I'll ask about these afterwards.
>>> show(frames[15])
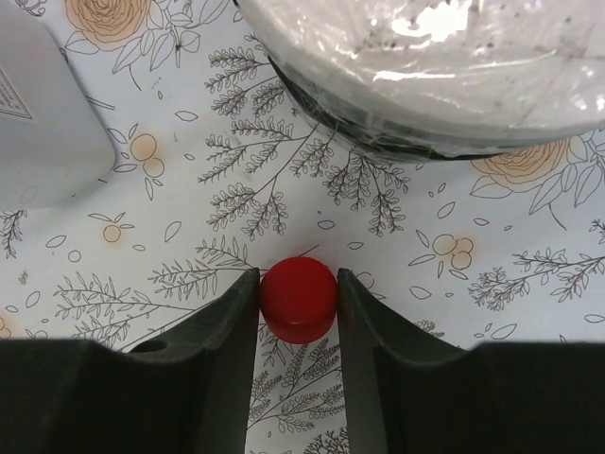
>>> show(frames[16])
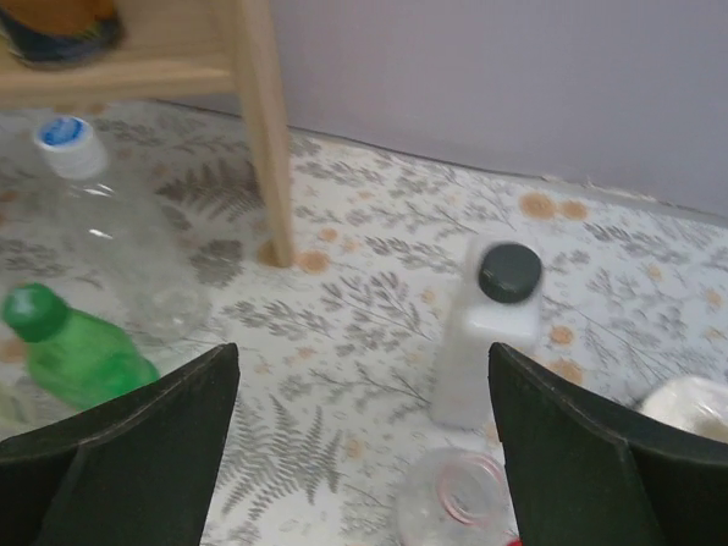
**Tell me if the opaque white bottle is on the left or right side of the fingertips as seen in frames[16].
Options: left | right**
right

